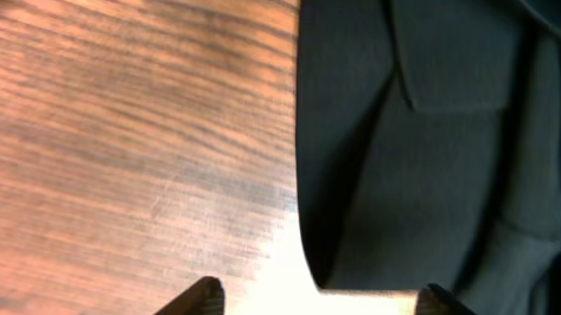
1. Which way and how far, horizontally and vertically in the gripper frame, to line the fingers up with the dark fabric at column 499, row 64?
Right 0.060 m and up 0.045 m.
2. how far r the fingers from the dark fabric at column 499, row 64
Around 0.096 m.
